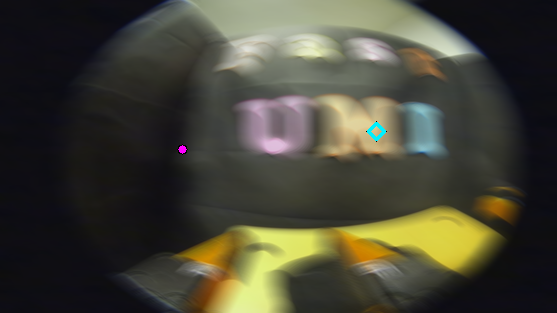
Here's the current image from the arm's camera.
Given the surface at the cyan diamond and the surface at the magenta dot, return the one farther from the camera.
The surface at the magenta dot.
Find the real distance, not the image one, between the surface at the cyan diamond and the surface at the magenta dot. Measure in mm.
969 mm.
